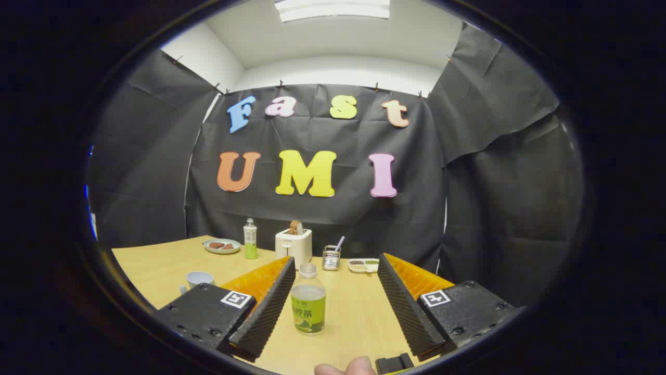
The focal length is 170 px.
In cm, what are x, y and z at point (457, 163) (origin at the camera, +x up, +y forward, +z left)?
(17.6, 74.0, -66.3)

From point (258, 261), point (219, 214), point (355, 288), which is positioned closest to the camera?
point (355, 288)

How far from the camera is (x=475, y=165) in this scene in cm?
59.1

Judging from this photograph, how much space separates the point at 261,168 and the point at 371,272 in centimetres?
86.7

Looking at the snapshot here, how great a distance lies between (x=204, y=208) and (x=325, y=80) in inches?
56.49

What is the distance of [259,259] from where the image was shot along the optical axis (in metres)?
0.643

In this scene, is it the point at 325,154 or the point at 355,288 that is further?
the point at 325,154

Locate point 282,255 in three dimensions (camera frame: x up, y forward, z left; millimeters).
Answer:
(-293, 594, 220)

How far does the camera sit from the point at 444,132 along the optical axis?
83.3cm

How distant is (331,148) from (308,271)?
856mm

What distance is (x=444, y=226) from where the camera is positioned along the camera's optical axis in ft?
2.725

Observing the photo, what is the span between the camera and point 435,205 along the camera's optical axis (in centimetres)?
85.8

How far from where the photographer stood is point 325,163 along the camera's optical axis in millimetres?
951

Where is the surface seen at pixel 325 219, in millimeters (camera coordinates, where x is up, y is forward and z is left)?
(-175, 888, 66)

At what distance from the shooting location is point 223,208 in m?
0.872

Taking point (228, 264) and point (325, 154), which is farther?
point (325, 154)

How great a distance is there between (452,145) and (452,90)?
416mm

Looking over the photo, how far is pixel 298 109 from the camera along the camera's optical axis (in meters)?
1.020

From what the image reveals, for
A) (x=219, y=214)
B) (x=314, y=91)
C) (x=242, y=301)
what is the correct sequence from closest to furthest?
(x=242, y=301)
(x=219, y=214)
(x=314, y=91)

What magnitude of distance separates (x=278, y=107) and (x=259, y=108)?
0.518ft

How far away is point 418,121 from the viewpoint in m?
0.964

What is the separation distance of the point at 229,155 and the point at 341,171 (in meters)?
0.768

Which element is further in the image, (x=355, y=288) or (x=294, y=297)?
(x=355, y=288)
